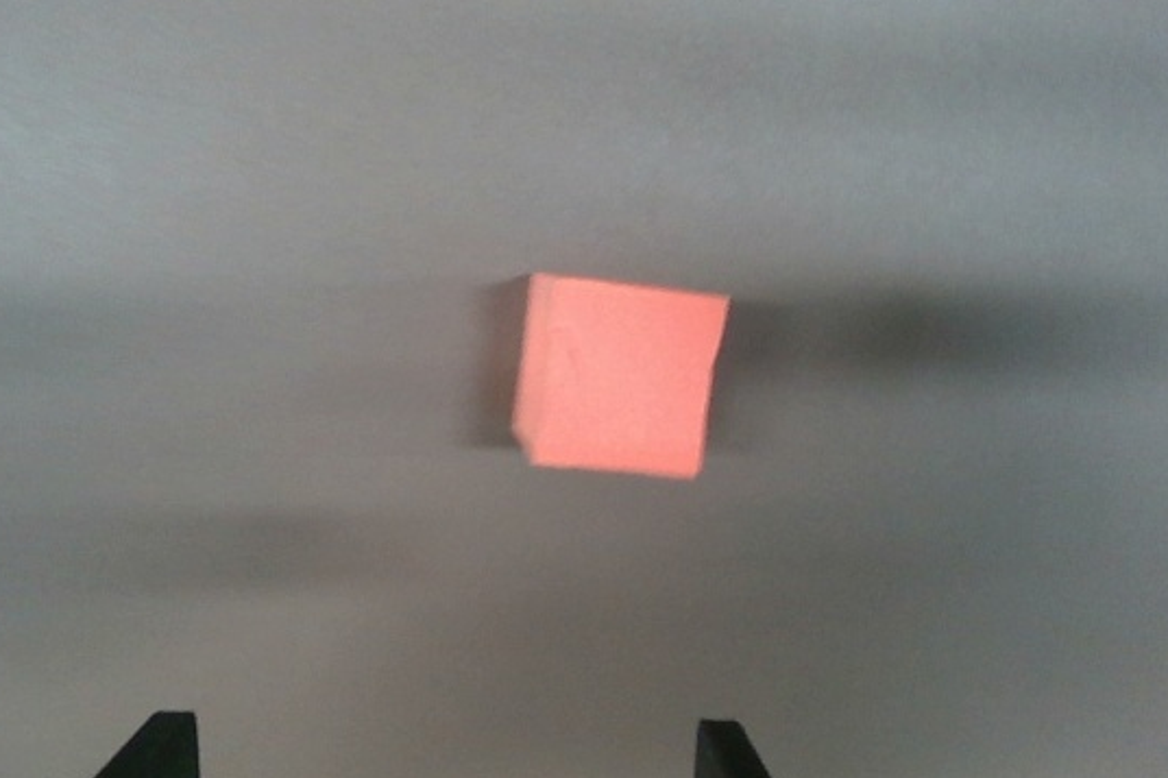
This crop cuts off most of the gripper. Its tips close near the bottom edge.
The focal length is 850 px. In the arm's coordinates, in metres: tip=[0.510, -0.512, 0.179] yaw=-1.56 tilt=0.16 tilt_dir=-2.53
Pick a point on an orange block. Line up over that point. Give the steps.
Orange block: at (617, 360)
Going straight down, the gripper lands at: (435, 503)
Offset right in the picture ~ 0.061 m
Offset up in the picture ~ 0.063 m
Picture right, in the arm's axes = (cos(yaw), sin(yaw)) = (cos(-1.56), sin(-1.56)) = (0.011, -1.000)
Picture up, in the arm's axes = (-sin(yaw), cos(yaw)) = (1.000, 0.011)
Move = offset right * picture right + offset up * picture up = 0.061 * (0.011, -1.000) + 0.063 * (1.000, 0.011) = (0.064, -0.060) m
New position = tip + move = (0.510, -0.512) + (0.064, -0.060) = (0.574, -0.572) m
Distance to move = sqrt(0.064**2 + (-0.060)**2) = 0.088 m
Lined up before moving (within 0.02 m)? 0.088 >= 0.02, so no
